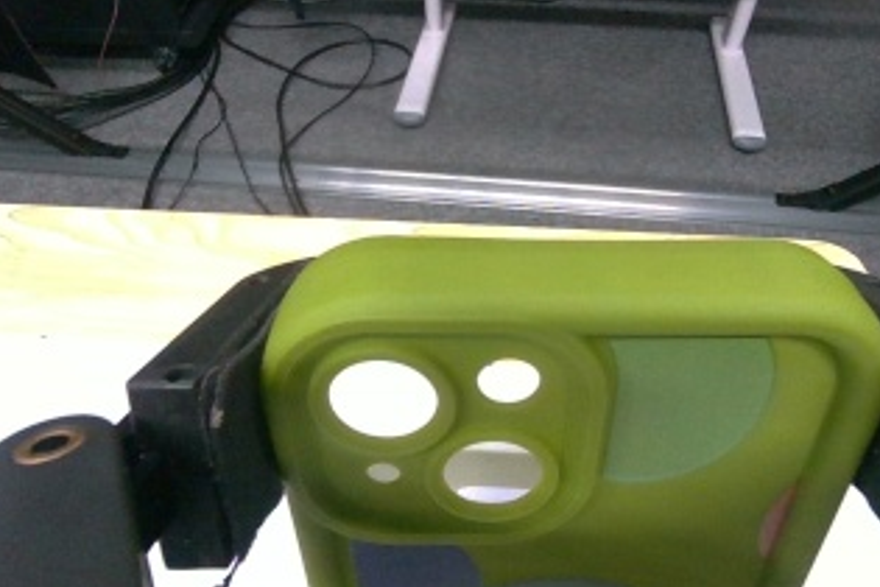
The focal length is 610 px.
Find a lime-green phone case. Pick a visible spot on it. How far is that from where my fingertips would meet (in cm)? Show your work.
Where the fingertips would meet: at (541, 299), depth ≈ 11.2 cm
Lime-green phone case: at (574, 415), depth ≈ 7.2 cm
Ahead = object depth − fingertip depth = 7.2 − 11.2 = -4.0 cm
Right of the fingertips ≈ 0.1 cm
Down from the fingertips ≈ 1.1 cm
Straight-line distance = √(ahead² + right² + down²) = √((-4.0)² + 0.1² + 1.1²) = 4.1 cm
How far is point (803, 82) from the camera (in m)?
1.50
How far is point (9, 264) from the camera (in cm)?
32.2
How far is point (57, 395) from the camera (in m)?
0.26
